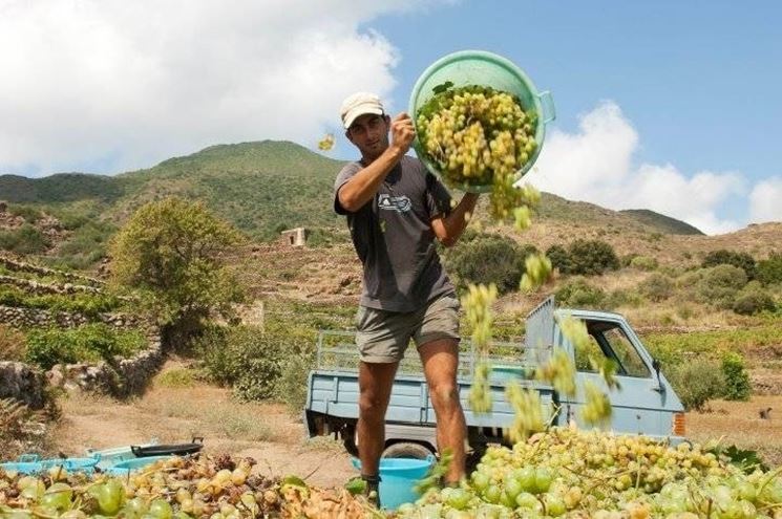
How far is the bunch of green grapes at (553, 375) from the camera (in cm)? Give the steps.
Endpoints: (561, 348), (561, 394)
Real size ≈ 20.9 cm
Size in pixels = 394 − 348 = 46 px
Focal length ≈ 850 px
Distance from the camera = focal length × real size ÷ size in pixels = 850 × 20.9 ÷ 46 = 386.2 cm
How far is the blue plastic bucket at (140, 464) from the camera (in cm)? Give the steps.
Endpoints: (110, 474), (169, 456)
Real size ≈ 35.8 cm
Size in pixels = √((169 − 110)² + (474 − 456)²) = 62 px
Distance from the camera = focal length × real size ÷ size in pixels = 850 × 35.8 ÷ 62 = 490.8 cm
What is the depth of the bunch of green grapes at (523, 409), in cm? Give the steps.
Endpoints: (515, 382), (517, 443)
Real size ≈ 27.1 cm
Size in pixels = √((517 − 515)² + (443 − 382)²) = 61 px
Distance from the camera = focal length × real size ÷ size in pixels = 850 × 27.1 ÷ 61 = 377.6 cm
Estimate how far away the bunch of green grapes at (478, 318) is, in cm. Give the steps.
Endpoints: (490, 283), (480, 354)
Real size ≈ 32.5 cm
Size in pixels = √((490 − 480)² + (354 − 283)²) = 72 px
Distance from the camera = focal length × real size ÷ size in pixels = 850 × 32.5 ÷ 72 = 383.7 cm
